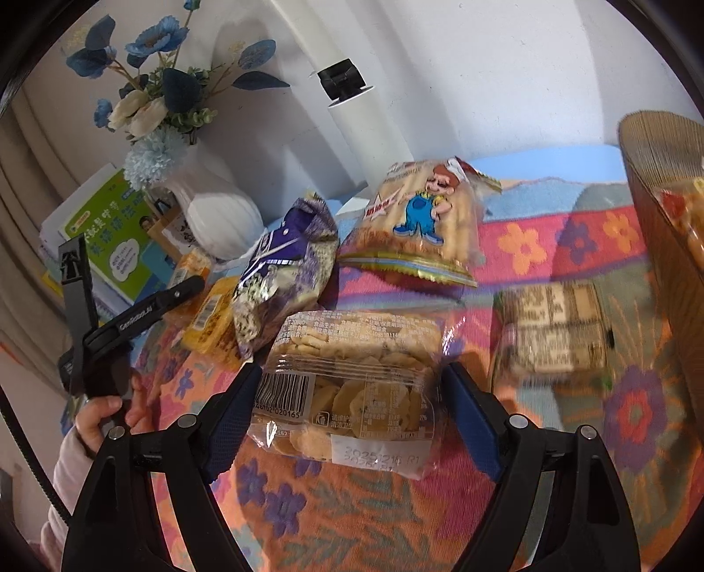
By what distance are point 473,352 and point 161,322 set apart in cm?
41.8

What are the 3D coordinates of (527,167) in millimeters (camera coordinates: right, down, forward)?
(168, -120, 196)

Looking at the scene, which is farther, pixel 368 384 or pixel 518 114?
pixel 518 114

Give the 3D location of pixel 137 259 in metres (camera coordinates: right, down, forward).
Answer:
(-0.380, -0.061, 0.370)

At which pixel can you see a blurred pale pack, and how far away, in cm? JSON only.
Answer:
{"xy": [555, 326], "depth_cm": 8.9}

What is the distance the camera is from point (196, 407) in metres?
0.188

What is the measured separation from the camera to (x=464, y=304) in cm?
13.3

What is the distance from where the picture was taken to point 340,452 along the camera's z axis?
88 mm

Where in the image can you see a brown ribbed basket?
(665, 247)

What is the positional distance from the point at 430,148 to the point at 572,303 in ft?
0.760

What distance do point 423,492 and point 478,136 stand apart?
0.302m

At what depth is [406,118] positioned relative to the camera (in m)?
0.233

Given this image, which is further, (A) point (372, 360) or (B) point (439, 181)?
(B) point (439, 181)

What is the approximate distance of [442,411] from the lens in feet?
0.319

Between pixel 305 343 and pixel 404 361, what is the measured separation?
0.139 feet

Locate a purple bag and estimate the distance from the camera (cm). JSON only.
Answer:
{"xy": [282, 273], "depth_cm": 14.3}

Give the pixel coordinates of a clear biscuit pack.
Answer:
(352, 383)

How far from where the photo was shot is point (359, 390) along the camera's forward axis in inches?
3.79

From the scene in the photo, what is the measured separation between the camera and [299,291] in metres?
0.146

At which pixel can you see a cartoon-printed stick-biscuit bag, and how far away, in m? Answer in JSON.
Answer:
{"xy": [418, 225], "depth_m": 0.125}

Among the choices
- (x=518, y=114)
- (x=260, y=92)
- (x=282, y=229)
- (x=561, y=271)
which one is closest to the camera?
(x=561, y=271)

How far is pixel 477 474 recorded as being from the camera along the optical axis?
0.272 feet
